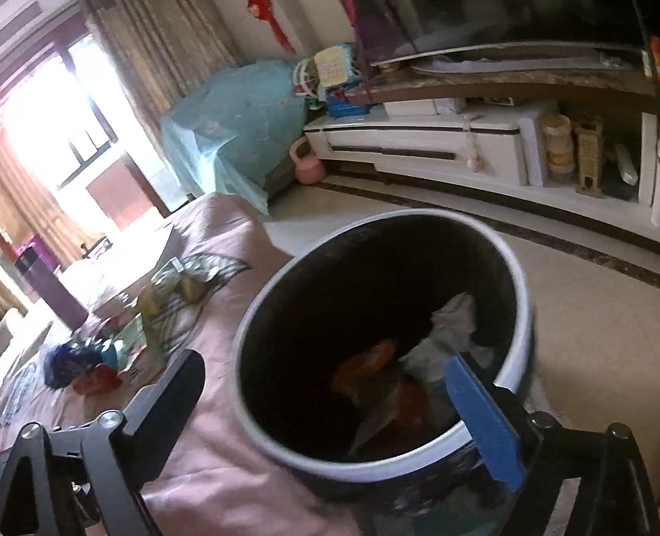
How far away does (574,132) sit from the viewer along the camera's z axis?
2.045 feet

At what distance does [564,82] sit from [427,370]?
2.476ft

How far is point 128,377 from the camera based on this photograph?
0.871 feet

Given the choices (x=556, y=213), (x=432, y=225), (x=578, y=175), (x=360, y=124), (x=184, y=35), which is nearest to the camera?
(x=432, y=225)

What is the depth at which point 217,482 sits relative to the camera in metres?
0.162

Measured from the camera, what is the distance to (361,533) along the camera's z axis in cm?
13.3

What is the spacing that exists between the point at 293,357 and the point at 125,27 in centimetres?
268.1

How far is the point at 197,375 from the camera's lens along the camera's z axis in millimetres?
98

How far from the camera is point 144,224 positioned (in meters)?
2.945

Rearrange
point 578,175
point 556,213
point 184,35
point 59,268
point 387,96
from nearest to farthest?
point 578,175
point 556,213
point 387,96
point 184,35
point 59,268

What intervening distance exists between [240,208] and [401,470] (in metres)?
0.601

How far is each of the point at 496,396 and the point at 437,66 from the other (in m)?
1.144

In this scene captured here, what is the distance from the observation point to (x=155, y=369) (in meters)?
0.281

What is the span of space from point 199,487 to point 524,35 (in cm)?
115.0

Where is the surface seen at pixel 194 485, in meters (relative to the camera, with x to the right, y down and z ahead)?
(-0.090, 0.147, 0.165)

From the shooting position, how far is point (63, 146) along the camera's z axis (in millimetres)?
2490

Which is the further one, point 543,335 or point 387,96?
point 387,96

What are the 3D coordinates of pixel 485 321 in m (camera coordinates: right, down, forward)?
(0.127, 0.044, 0.236)

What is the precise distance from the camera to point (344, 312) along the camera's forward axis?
0.970 feet

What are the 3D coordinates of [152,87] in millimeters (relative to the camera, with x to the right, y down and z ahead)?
(-1324, -1356, 1853)

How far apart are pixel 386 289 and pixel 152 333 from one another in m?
0.268

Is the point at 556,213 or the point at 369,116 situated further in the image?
the point at 369,116

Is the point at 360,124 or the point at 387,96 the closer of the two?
the point at 387,96
